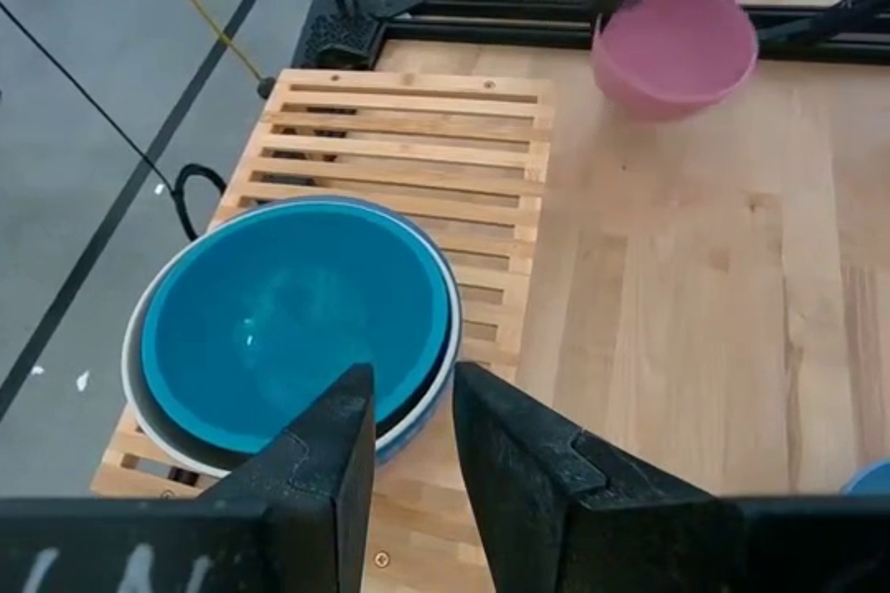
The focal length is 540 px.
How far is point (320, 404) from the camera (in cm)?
8.8
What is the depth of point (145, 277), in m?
1.692
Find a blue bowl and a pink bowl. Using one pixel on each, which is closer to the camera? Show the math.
Blue bowl: at (302, 294), depth ≈ 31.6 cm
Pink bowl: at (674, 46), depth ≈ 54.0 cm
Compare the depths: 31.6 < 54.0
Closer: blue bowl
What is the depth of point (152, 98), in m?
2.087
